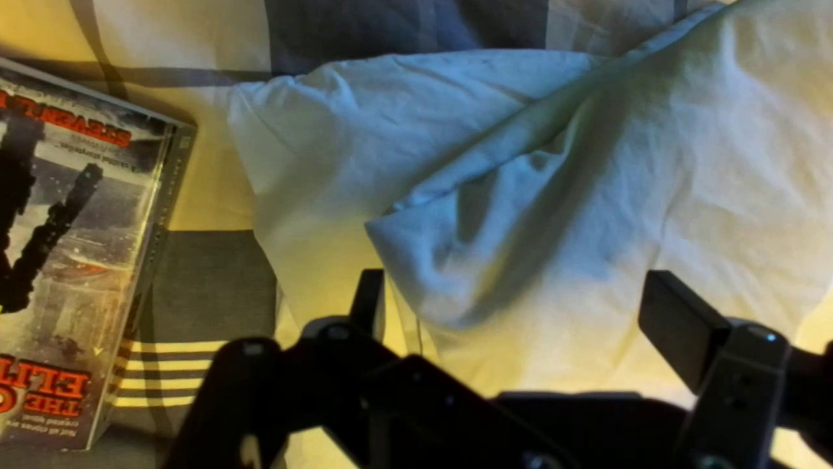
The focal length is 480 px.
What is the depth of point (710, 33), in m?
0.189
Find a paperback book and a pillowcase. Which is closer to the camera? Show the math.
Paperback book: at (79, 261), depth ≈ 22.1 cm
Pillowcase: at (702, 195), depth ≈ 19.0 cm
Depths: 19.0 < 22.1
Closer: pillowcase
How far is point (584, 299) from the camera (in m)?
0.181
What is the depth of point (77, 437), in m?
0.237
